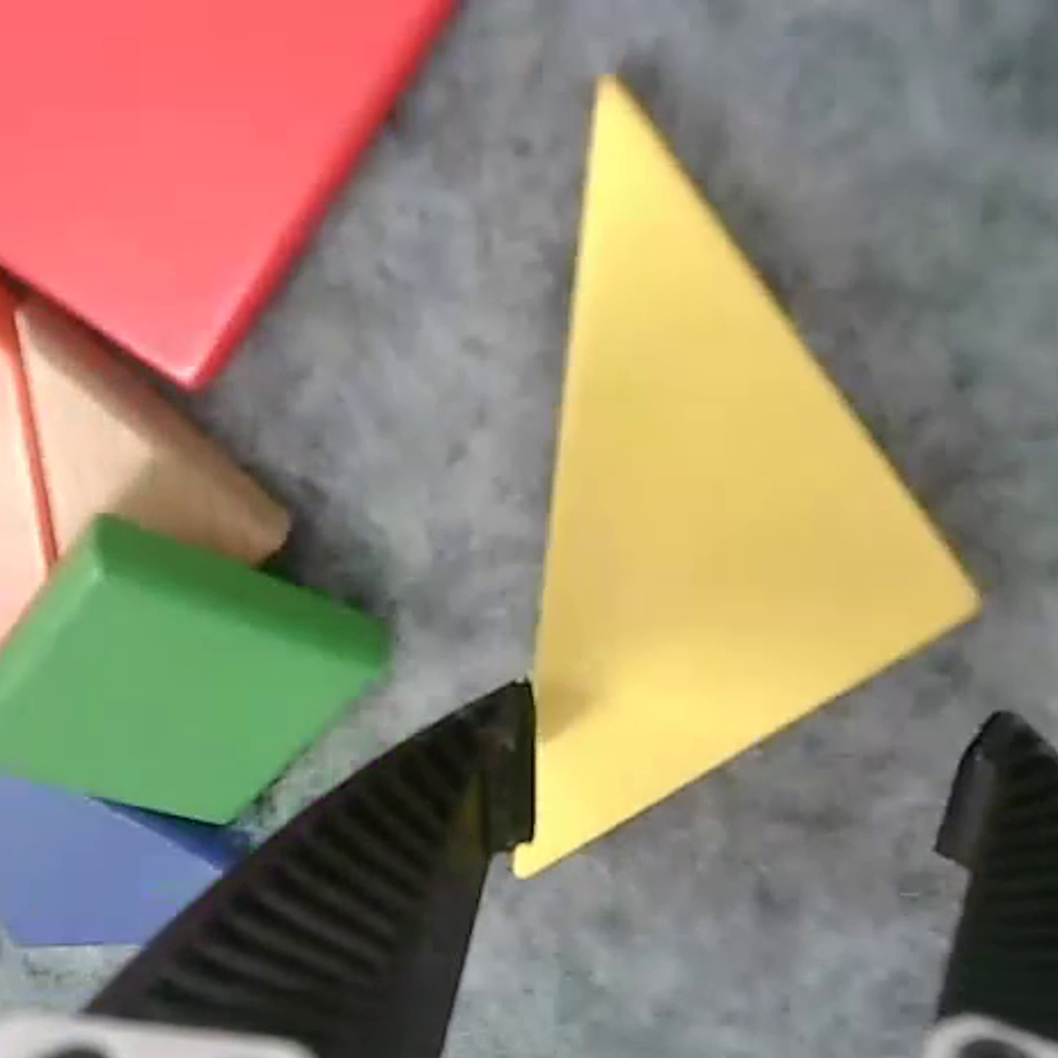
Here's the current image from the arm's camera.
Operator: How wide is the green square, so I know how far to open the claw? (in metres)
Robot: 0.037
